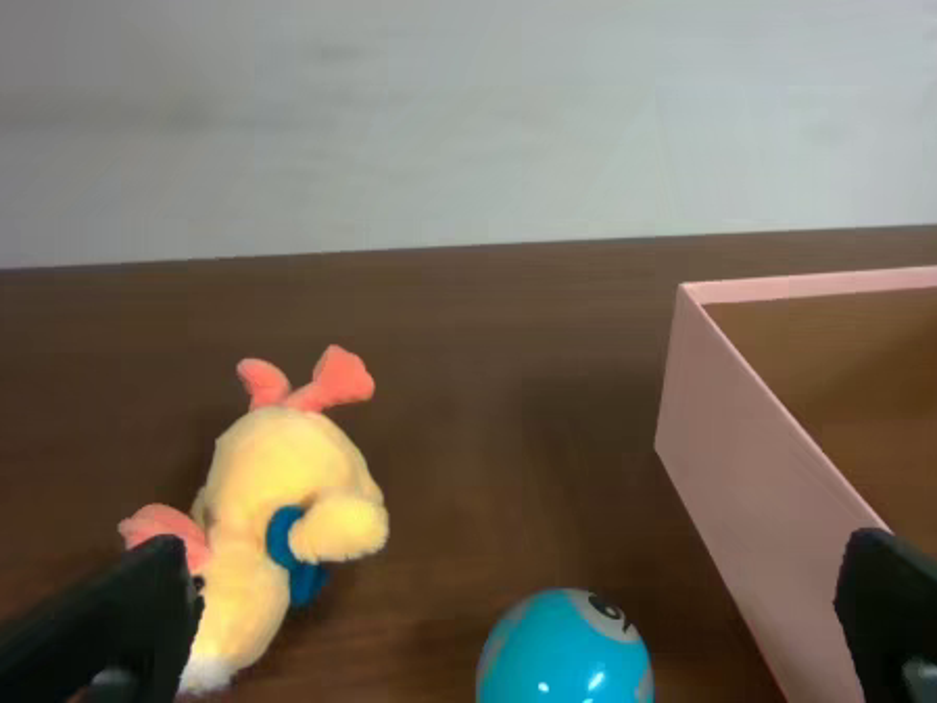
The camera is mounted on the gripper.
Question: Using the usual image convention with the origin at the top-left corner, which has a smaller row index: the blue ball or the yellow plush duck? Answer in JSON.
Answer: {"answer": "the yellow plush duck"}

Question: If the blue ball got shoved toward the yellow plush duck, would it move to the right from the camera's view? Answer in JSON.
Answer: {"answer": "no"}

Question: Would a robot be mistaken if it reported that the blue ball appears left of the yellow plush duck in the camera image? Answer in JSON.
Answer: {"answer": "yes"}

